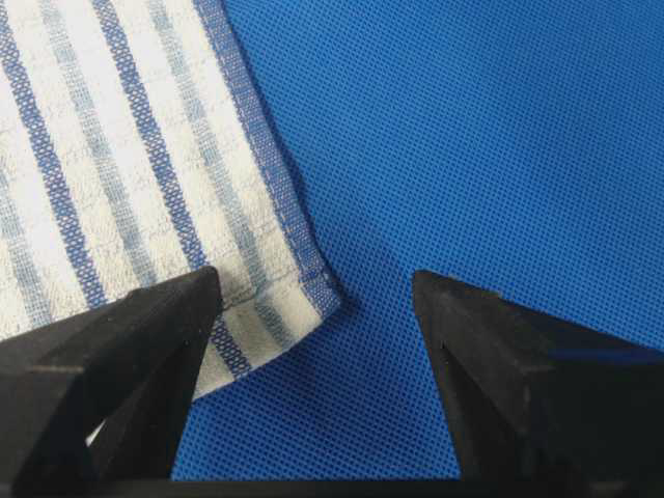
From where the picture was taken, the spot at pixel [548, 74] is about 19.8 cm away.
The range from the camera to the spot at pixel [181, 195] is 17.3 cm.
The distance from the spot at pixel [308, 121] to the spot at pixel [260, 391] is 7.4 cm.
The camera is separated from the towel located at [126, 156] by 17.4 cm.
The spot at pixel [588, 200] is at a depth of 18.8 cm.
Relative to the camera, the spot at pixel [260, 391] sits at a depth of 16.8 cm.
